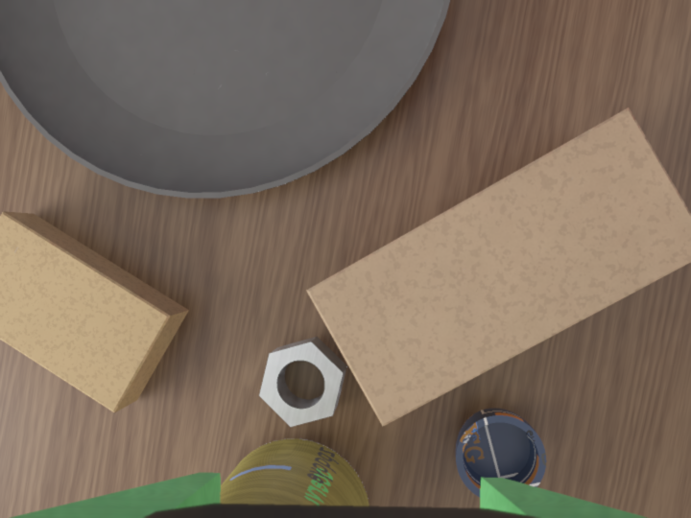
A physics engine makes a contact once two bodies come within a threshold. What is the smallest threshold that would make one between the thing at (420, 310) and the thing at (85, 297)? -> 6.6 cm.
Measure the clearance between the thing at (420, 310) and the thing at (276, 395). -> 1.2 cm.
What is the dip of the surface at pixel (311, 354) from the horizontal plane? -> 0 deg.
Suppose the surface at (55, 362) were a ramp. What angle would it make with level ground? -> 0 deg.
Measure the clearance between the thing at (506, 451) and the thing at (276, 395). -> 5.2 cm.
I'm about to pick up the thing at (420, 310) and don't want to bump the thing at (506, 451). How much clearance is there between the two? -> 2.5 cm.
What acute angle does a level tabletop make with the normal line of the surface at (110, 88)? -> 90 deg.
